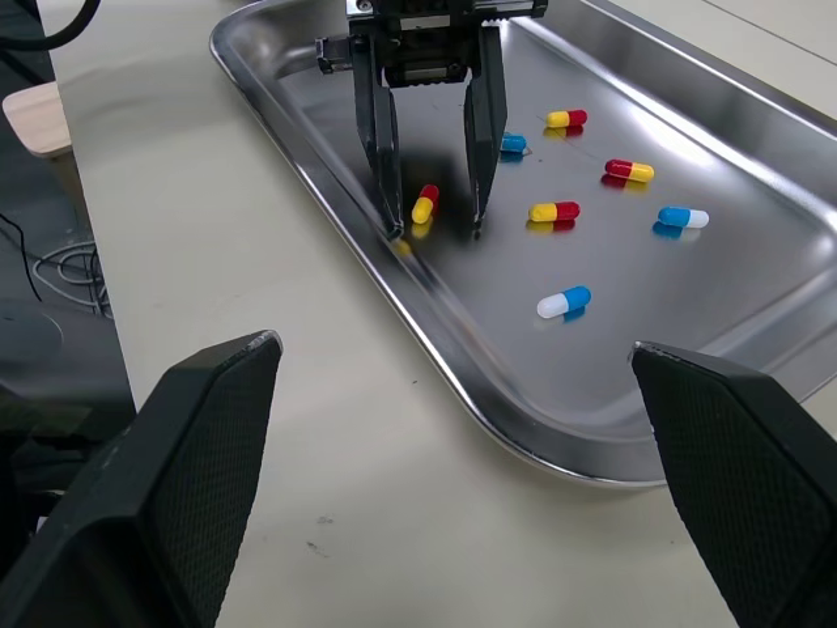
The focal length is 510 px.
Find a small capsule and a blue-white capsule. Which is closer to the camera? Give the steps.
Small capsule: pixel (577, 297), depth ≈ 18.1 cm
Blue-white capsule: pixel (675, 216), depth ≈ 20.4 cm
Depths: 18.1 < 20.4
Answer: small capsule
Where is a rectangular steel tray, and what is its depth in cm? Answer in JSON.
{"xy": [742, 291], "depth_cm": 19.0}
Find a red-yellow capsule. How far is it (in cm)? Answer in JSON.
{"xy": [425, 206], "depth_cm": 21.2}
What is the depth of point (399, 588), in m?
0.13
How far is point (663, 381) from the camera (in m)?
0.09
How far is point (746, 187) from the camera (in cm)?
22.4
